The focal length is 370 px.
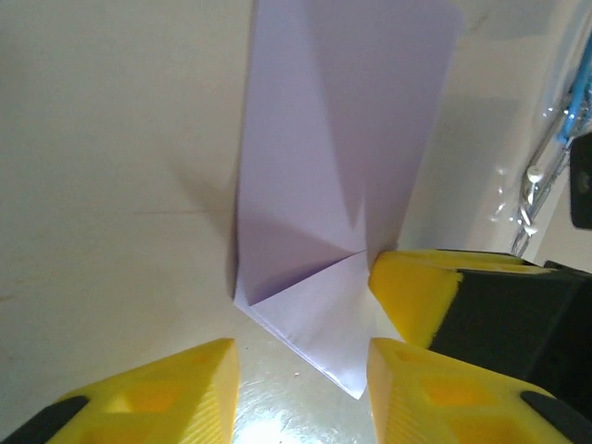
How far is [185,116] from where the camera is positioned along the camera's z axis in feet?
0.259

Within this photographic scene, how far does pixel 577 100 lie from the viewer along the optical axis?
1.119 feet

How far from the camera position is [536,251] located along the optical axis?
62.5cm

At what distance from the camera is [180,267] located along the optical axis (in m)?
0.092

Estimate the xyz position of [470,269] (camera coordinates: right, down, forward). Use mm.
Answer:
(61, 17, 127)

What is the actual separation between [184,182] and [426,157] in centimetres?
12.7

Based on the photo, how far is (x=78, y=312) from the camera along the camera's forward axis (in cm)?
7.6

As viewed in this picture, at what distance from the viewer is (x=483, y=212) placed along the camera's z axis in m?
0.276

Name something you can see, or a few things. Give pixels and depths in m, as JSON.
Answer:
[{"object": "paper", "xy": [324, 304], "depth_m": 0.149}]

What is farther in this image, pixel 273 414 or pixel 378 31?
pixel 273 414

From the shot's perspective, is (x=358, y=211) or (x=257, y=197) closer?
(x=257, y=197)

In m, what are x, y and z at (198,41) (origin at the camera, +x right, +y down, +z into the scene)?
(-0.021, -0.038, 0.076)

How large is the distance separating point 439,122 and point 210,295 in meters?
0.132

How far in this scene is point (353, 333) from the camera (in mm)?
180

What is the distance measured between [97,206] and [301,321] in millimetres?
91

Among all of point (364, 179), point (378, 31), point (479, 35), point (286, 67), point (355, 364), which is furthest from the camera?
point (355, 364)

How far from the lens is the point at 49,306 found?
72mm

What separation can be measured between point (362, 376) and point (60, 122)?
0.196 metres
